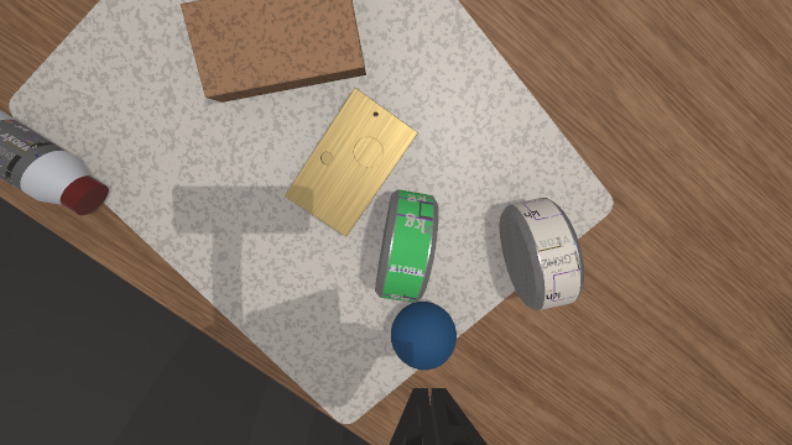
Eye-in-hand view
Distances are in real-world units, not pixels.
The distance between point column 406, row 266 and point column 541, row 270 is 9 centimetres.
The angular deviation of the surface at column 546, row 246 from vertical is 66 degrees.
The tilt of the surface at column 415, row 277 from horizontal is 15 degrees.
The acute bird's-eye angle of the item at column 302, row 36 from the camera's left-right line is 10 degrees.
